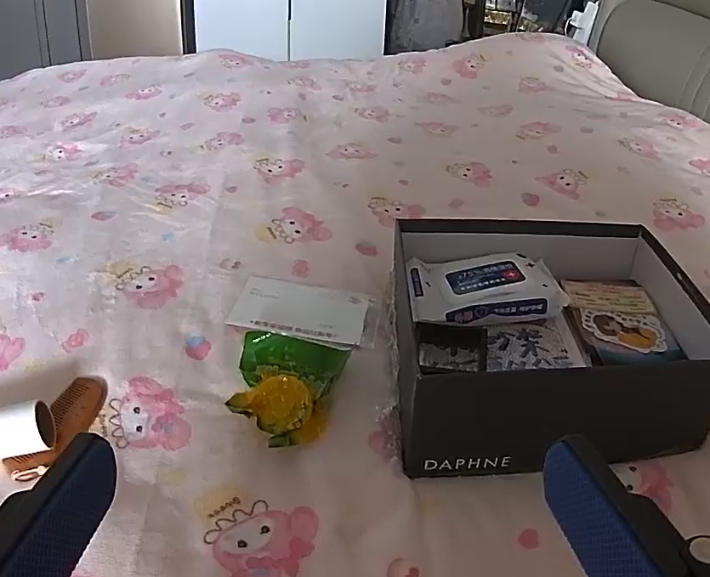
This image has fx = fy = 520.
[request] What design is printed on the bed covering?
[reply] The bed covering is printed with pink cartoon characters, some wearing crowns, and small strawberry-like motifs.
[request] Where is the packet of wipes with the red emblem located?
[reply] The packet of wipes is inside the open black box, resting on top of other items.
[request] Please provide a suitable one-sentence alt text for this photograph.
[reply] A robotic gripper faces a bed on which an open box and several small items have been placed.
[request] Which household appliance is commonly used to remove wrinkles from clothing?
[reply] An iron
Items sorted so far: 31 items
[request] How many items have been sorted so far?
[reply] 31 items
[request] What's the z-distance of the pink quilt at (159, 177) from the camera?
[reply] Depth: 770mm.
